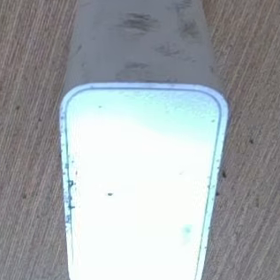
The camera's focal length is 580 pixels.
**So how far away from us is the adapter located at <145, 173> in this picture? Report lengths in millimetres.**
Roughly 105 mm.

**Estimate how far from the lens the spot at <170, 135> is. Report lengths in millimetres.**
Roughly 101 mm.

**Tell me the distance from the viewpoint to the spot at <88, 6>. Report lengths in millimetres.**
Roughly 116 mm.

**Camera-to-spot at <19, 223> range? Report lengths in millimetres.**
Roughly 163 mm.

